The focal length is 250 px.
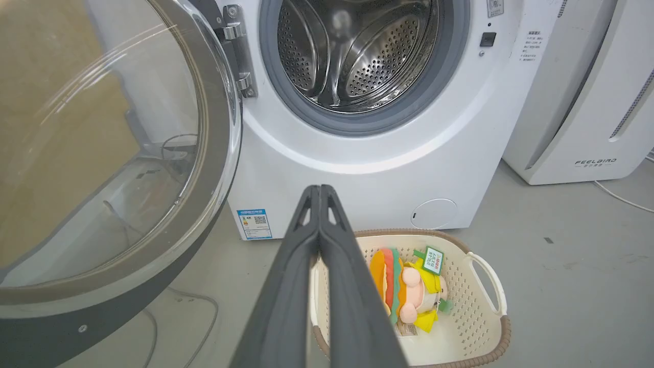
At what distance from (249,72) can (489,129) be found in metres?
0.467

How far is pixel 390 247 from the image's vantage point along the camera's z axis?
52.4cm

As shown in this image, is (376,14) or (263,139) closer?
(263,139)

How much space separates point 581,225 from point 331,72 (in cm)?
86.7

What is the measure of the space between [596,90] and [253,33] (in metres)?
0.838

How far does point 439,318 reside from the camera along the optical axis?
49.1 cm

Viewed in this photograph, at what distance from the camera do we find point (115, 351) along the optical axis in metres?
0.497

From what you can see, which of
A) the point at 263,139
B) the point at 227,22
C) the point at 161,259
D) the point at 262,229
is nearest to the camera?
the point at 161,259

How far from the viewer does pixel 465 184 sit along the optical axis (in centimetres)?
57.1

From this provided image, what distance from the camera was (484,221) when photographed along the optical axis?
0.724m

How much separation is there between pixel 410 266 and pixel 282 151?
1.160ft

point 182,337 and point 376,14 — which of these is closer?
point 182,337

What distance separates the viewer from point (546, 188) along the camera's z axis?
0.812m

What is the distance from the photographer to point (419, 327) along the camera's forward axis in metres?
0.487

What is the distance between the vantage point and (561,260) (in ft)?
1.976

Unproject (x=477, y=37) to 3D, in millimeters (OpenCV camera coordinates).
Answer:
(255, -232, 403)

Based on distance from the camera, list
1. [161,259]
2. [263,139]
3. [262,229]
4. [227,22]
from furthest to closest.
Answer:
[262,229] → [263,139] → [227,22] → [161,259]

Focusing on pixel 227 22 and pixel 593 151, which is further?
pixel 593 151

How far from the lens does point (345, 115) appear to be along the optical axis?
512mm

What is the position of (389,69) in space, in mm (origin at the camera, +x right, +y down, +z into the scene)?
(192, -317, 730)

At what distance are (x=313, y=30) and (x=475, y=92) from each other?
1.594ft

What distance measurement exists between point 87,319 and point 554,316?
31.30 inches

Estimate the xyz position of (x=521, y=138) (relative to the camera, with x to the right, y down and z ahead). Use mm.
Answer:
(676, -133, 833)
